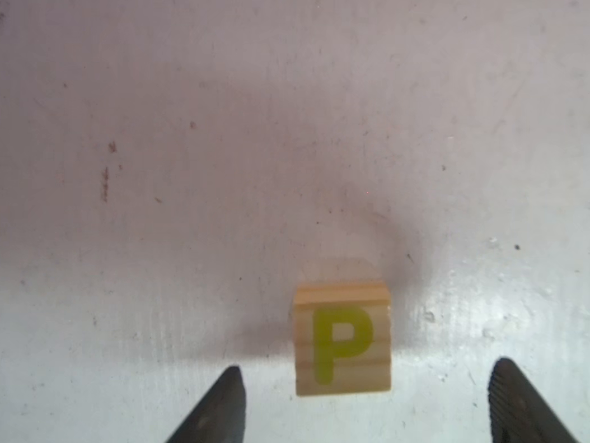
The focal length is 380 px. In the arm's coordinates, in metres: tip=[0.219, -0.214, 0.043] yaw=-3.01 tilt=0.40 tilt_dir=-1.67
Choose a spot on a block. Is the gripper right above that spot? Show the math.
Block: pixel (341, 315)
Spot straight below the gripper: (345, 349)
Error right in the image: about -0.001 m
Error up in the image: about 0.010 m
Image right, in the arm's axes = (cos(yaw), sin(yaw)) = (cos(-3.01), sin(-3.01)) = (-0.991, -0.131)
Image up, in the arm's axes = (-sin(yaw), cos(yaw)) = (0.131, -0.991)
Move = error right * image right + error up * image up = -0.001 * (-0.991, -0.131) + 0.010 * (0.131, -0.991) = (0.002, -0.010) m
New position = tip + move = (0.219, -0.214) + (0.002, -0.010) = (0.221, -0.224) m
Length of the move = sqrt(0.002^2 + (-0.010)^2) = 0.010 m
Lined up (within 0.02 m)? 0.010 < 0.02, so yes
